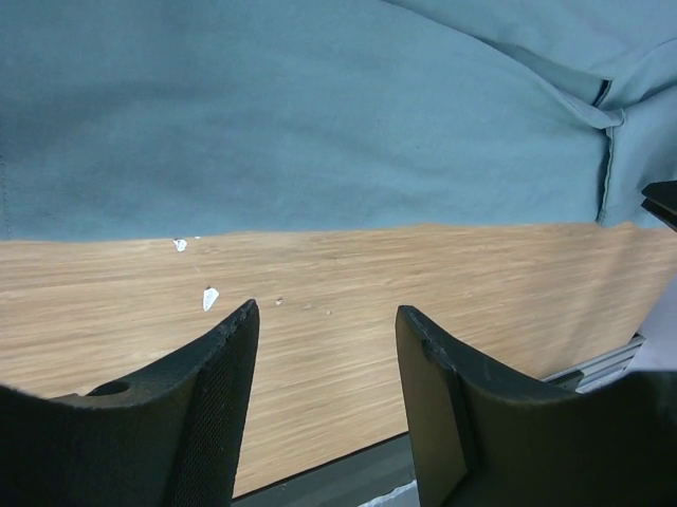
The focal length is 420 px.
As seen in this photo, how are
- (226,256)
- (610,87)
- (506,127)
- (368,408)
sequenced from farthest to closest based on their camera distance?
(368,408) → (610,87) → (506,127) → (226,256)

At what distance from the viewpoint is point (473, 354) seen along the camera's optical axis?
3.70 inches

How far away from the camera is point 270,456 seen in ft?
1.18

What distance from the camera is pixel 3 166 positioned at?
16.3 centimetres

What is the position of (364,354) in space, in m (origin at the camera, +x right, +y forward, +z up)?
(0.021, 0.350, -0.083)

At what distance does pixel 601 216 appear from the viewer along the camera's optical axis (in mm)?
398

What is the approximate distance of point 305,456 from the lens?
388 millimetres

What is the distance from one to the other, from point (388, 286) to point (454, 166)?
0.332ft

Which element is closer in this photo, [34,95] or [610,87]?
[34,95]

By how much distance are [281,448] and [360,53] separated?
31.7 cm

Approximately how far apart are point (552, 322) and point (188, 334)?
447mm

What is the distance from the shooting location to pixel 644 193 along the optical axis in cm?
40.1

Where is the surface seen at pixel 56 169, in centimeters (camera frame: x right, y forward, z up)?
(-11.9, 17.2, 3.6)

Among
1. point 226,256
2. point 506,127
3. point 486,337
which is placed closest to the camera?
point 226,256

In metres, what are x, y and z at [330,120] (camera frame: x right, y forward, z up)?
(-0.005, 0.224, 0.073)

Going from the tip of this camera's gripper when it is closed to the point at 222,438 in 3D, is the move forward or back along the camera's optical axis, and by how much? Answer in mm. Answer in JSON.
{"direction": "back", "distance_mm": 55}

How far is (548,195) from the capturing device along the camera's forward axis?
35.9cm

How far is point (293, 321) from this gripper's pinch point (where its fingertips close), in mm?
145

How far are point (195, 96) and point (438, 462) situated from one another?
17.2cm

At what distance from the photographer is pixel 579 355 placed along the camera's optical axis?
2.081ft

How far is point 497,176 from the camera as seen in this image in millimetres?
314

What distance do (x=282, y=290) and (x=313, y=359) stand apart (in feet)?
0.26

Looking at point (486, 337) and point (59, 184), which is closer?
point (59, 184)

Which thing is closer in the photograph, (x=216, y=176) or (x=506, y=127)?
(x=216, y=176)

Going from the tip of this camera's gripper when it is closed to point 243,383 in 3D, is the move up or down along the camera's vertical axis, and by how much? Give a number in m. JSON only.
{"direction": "down", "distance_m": 0.018}

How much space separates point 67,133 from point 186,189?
2.09 inches

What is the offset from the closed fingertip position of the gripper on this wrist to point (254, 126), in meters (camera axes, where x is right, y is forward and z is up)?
(-0.039, 0.055, 0.082)
